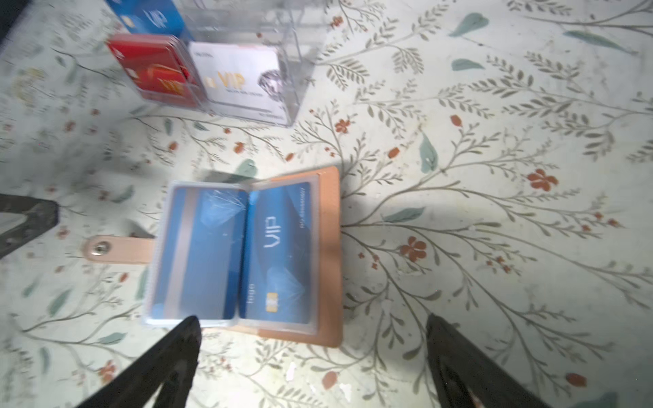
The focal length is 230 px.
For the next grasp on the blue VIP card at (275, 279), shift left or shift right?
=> left
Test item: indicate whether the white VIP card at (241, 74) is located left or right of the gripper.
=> left
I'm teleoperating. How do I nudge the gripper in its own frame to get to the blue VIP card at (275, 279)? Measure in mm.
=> left by 24 mm, then down by 26 mm, then forward by 53 mm
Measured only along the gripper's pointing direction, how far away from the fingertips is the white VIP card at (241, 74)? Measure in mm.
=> 149 mm
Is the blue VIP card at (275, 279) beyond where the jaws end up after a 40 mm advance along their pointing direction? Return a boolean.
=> true
